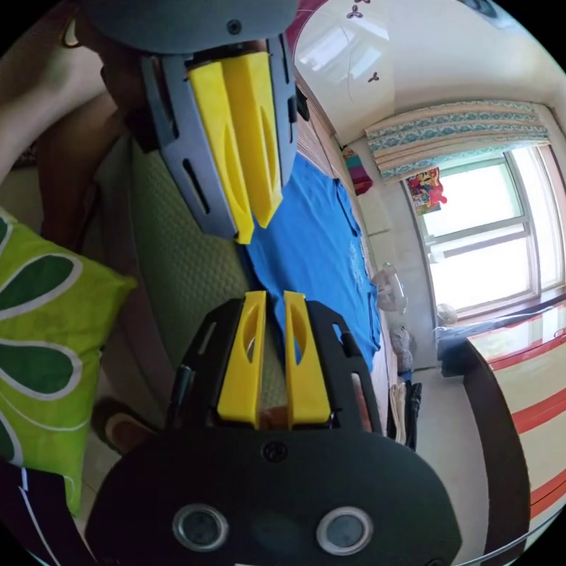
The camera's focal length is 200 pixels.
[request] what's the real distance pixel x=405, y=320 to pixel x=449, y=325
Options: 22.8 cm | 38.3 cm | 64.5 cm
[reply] 64.5 cm
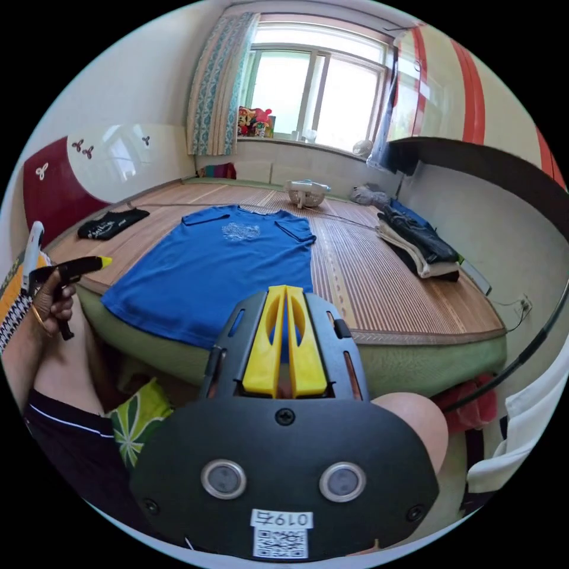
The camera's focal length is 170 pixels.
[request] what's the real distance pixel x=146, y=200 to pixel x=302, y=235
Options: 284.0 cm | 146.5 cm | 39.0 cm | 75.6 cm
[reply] 146.5 cm
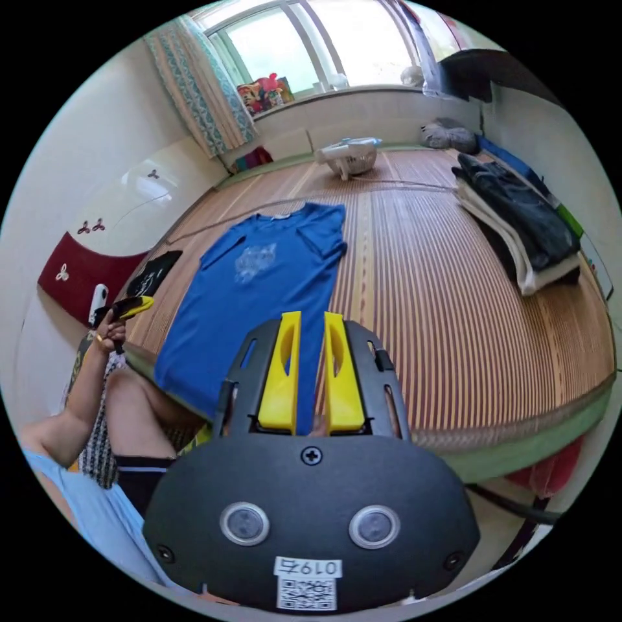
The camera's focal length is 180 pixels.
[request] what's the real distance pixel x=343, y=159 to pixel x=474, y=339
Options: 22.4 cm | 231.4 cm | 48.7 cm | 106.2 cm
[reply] 106.2 cm
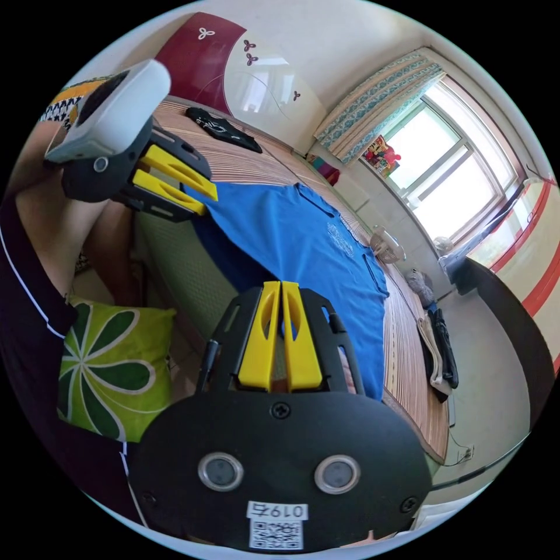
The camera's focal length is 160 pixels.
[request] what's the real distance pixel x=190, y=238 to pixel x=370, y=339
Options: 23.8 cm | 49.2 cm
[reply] 49.2 cm
